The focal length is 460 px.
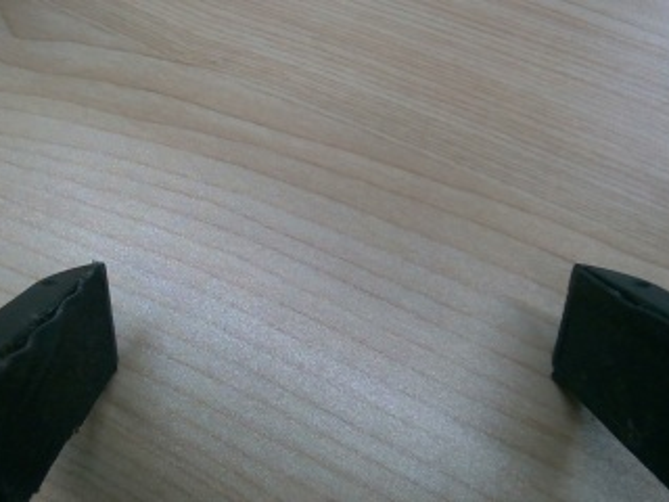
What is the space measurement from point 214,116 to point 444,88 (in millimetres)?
66

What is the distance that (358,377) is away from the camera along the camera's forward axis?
0.096 m

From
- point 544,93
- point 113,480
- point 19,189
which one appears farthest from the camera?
point 544,93

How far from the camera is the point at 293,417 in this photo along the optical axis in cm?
9.1

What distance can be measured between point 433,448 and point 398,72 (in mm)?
102

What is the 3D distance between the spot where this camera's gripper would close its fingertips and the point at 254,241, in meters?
0.021

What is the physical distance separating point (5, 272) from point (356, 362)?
0.083m

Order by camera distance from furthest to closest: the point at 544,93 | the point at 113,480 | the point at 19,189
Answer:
the point at 544,93 → the point at 19,189 → the point at 113,480

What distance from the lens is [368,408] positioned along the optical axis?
93mm

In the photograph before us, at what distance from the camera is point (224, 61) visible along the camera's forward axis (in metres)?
0.134

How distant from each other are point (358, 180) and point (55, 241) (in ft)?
0.249

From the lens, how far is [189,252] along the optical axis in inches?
4.14

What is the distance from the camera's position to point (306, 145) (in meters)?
0.122

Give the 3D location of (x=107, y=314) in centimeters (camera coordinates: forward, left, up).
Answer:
(7.8, 4.0, -1.1)

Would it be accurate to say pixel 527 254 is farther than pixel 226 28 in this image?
No

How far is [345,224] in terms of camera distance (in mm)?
111

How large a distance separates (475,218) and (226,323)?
0.065 m

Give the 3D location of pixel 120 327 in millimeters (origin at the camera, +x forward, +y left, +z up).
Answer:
(96, 47, -17)

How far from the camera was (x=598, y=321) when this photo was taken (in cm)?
7.6

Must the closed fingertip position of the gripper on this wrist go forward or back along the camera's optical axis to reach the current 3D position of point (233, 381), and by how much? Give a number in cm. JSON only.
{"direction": "back", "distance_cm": 2.0}

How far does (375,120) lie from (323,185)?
1.03 inches

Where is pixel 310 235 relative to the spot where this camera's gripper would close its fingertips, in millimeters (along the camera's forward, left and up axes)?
(-3, 5, 10)

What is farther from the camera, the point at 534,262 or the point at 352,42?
the point at 352,42

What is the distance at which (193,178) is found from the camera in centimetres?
11.4

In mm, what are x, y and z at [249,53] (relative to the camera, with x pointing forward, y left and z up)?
(136, 26, 60)

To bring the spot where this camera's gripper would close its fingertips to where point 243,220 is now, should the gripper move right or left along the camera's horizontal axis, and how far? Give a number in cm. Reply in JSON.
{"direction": "left", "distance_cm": 2.1}

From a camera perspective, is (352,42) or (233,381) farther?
(352,42)
